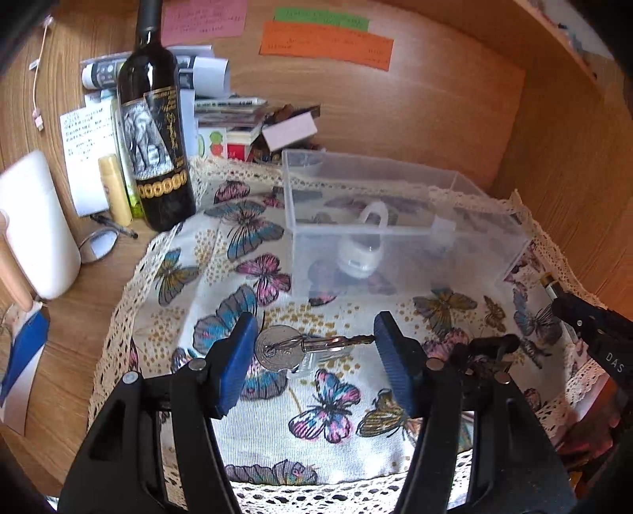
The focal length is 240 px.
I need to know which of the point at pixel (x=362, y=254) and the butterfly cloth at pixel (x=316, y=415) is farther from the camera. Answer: The point at pixel (x=362, y=254).
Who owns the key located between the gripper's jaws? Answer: The photo does not show that.
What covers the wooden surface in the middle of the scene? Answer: A light cloth with a butterfly print and a lace border covers the wooden surface.
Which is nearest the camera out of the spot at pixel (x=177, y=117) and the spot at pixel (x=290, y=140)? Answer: The spot at pixel (x=177, y=117).
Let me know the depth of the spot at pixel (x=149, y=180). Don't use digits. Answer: Twenty centimetres.
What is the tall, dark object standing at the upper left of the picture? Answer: It is a dark wine bottle with a black label.
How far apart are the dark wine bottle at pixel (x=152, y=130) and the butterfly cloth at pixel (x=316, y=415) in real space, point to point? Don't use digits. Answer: Twenty-seven centimetres.
